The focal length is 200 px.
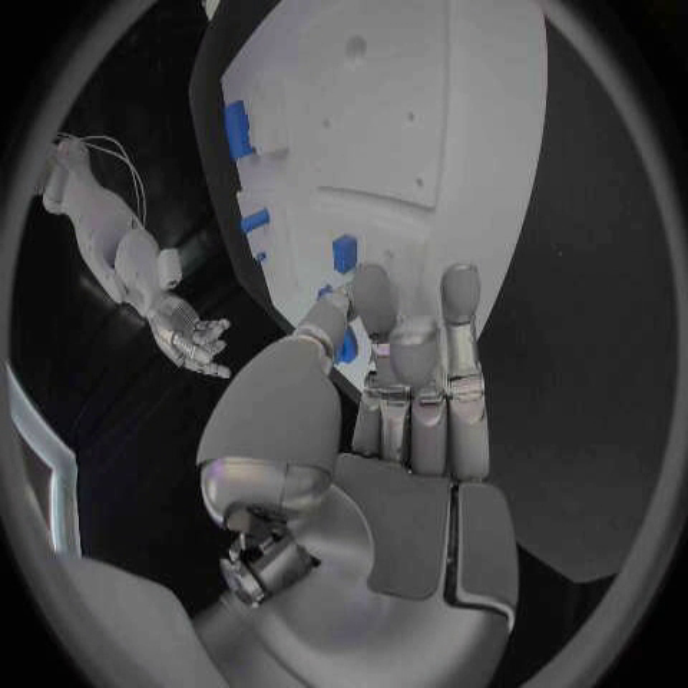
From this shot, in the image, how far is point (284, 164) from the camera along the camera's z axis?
6.64 inches

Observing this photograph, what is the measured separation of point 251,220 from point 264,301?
0.998ft

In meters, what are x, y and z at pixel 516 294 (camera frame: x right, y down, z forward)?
(0.105, -0.025, 0.090)

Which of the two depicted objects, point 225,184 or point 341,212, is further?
point 225,184

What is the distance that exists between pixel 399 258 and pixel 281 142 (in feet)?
0.493

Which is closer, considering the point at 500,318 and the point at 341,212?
the point at 500,318

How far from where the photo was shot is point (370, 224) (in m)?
0.132

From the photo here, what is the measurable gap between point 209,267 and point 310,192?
1.213 meters

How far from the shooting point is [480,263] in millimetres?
97

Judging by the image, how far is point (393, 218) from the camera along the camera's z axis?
12.4 centimetres

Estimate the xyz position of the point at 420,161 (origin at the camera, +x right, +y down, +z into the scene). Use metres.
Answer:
(0.042, -0.083, 0.086)

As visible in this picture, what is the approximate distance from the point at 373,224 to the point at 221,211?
0.527 meters

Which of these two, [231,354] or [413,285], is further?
[231,354]

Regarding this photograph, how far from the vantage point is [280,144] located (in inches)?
5.69

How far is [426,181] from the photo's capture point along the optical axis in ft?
0.295

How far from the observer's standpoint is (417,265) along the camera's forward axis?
121mm

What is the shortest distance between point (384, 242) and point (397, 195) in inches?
1.20

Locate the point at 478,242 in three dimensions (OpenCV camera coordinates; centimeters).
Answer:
(7.8, -4.9, 9.3)

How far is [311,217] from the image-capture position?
0.180 metres

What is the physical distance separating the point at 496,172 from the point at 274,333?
1043mm

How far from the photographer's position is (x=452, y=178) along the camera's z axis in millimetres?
85

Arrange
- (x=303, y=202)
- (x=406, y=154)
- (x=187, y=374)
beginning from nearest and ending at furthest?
(x=406, y=154) → (x=303, y=202) → (x=187, y=374)

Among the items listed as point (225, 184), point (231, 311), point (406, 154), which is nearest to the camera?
point (406, 154)
